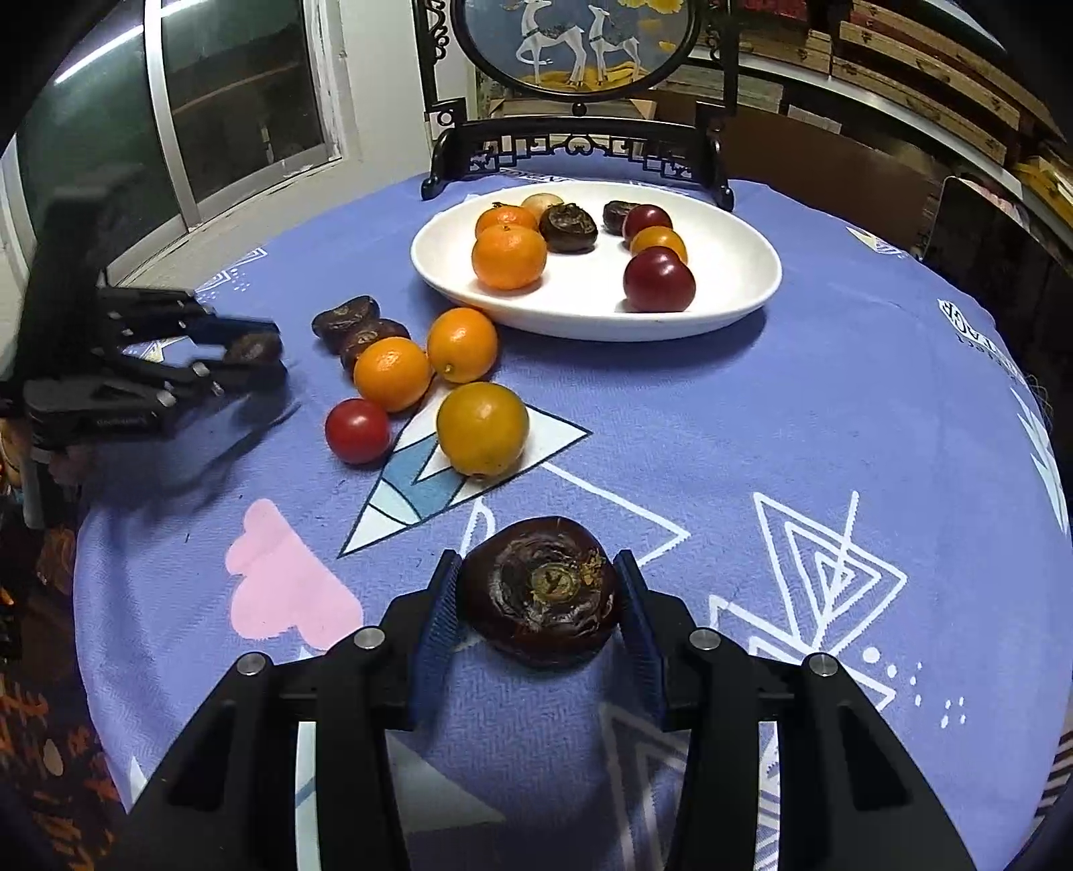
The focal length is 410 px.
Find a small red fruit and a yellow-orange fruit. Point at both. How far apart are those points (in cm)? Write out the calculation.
Small red fruit: at (357, 429), depth ≈ 15.7 cm
Yellow-orange fruit: at (481, 428), depth ≈ 14.6 cm
Gap across the image ≈ 5.3 cm
Depth gap = 15.7 − 14.6 = 1.1 cm
Total distance = √(gap across the image² + depth gap²) = √(5.3² + 1.1²) = 5.4 cm
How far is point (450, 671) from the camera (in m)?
0.117
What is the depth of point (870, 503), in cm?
14.4
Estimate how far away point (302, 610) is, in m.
0.128
